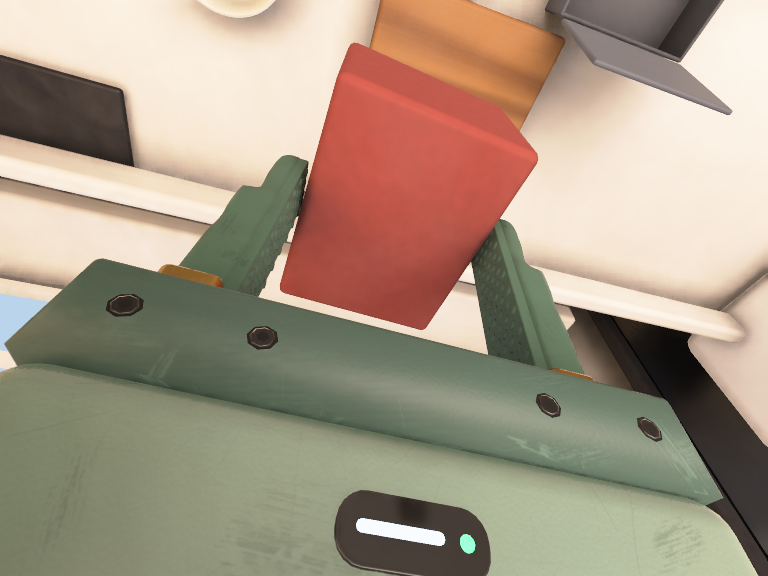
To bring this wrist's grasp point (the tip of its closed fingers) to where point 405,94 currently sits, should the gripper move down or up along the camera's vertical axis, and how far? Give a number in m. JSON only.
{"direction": "up", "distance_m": 0.027}

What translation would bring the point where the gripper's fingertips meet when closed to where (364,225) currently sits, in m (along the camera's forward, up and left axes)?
(-0.012, -0.008, 0.012)

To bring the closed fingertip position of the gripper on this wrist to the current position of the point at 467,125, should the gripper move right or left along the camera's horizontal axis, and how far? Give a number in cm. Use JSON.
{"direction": "right", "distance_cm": 2.1}

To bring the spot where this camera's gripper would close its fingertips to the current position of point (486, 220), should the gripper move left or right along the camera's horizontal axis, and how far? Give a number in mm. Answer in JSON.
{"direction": "right", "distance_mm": 33}

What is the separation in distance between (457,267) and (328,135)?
2.73 inches

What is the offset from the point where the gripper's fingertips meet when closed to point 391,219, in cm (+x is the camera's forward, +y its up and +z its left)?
(-1.4, -0.6, 0.2)

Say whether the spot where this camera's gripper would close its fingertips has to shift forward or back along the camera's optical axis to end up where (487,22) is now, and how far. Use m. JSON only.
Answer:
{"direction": "forward", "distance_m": 0.240}

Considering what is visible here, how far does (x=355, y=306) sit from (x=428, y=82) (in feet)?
0.303

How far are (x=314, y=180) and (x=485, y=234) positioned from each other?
6.5 cm

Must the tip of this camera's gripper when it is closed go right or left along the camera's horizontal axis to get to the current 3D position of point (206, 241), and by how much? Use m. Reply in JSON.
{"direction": "left", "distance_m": 0.047}

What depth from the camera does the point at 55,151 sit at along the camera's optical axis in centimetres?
48.2

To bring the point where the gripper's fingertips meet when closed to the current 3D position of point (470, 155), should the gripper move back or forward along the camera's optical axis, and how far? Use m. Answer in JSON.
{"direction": "back", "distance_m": 0.029}

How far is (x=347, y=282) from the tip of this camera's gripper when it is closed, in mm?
35

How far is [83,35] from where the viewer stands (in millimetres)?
431

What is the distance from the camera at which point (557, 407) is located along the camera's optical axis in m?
0.066

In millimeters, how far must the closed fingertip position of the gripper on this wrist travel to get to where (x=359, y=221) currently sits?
20

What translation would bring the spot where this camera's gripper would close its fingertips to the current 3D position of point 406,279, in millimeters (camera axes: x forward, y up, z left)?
(5, -27, -5)

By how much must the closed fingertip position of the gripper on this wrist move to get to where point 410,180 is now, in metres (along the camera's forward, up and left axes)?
(-0.023, 0.005, -0.004)

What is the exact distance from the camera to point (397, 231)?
0.139 meters

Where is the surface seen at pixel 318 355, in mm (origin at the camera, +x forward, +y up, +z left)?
(60, -11, 10)
